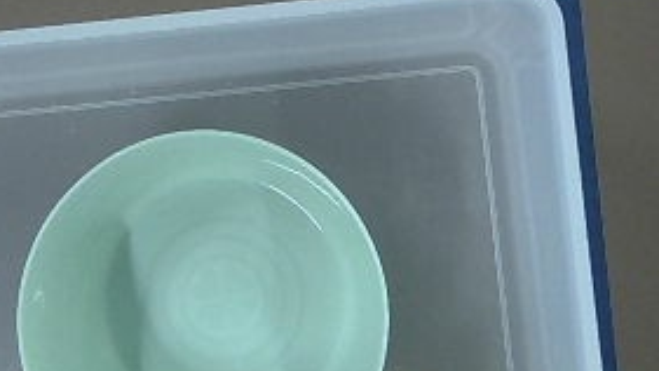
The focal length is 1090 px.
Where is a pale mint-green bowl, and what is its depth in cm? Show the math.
Pixel: (200, 318)
Opposite edges: (17, 321), (388, 321)
Apparent size = 388 − 17 = 371 px
Physical size ≈ 12.0 cm
Distance from the camera = focal length × physical size ÷ apparent size = 1090 × 12.0 ÷ 371 = 35.3 cm
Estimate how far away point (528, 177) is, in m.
0.383
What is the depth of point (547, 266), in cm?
36.0
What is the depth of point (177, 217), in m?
0.389
